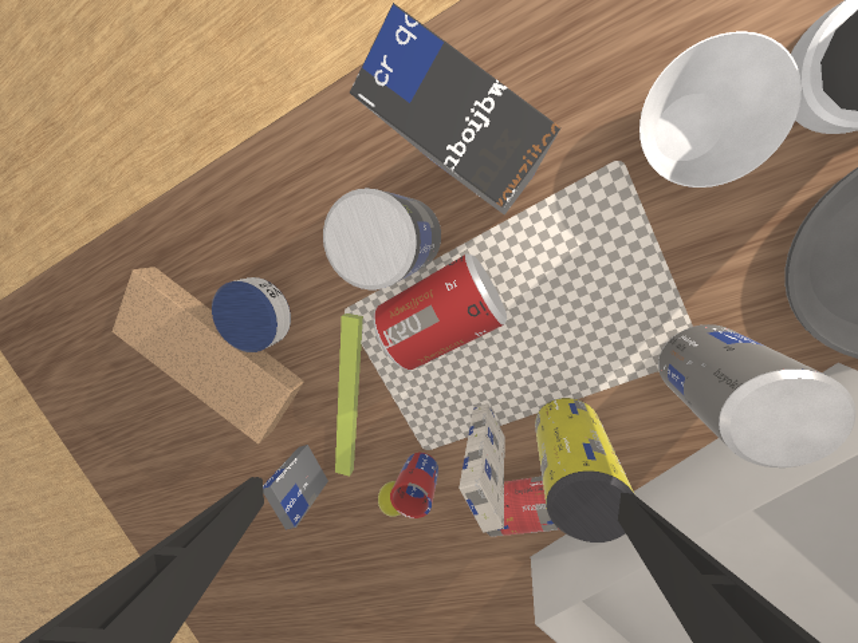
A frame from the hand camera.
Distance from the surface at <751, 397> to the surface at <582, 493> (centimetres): 12.9
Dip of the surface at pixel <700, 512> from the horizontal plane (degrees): 90
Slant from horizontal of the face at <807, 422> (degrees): 0
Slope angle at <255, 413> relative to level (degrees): 0
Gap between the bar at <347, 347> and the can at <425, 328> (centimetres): 3.7
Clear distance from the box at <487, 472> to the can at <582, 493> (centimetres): 3.6
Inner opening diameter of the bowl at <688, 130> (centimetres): 9.6
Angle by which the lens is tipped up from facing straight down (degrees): 20
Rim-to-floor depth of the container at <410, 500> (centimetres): 4.9
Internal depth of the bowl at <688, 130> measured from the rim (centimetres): 3.8
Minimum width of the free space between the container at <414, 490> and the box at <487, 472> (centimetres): 7.3
